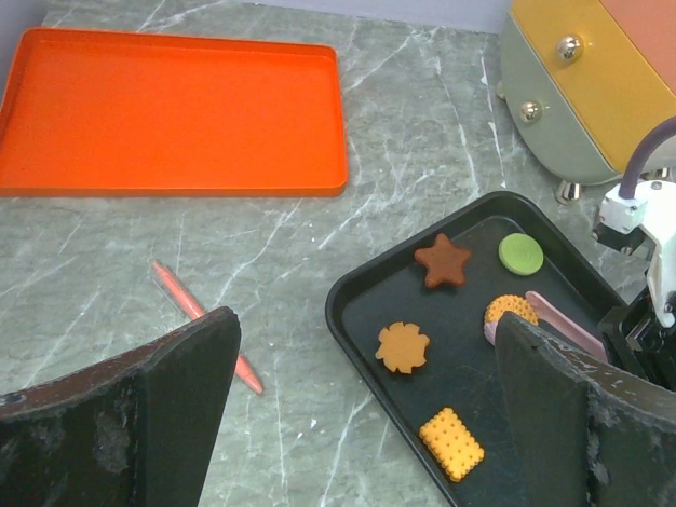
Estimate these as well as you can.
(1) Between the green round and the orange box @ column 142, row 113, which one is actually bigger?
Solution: the orange box
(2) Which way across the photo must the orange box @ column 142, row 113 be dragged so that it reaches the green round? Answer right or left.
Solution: right
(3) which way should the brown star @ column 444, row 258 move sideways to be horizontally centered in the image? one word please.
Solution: left
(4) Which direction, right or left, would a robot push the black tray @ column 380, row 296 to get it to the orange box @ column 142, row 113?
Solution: left
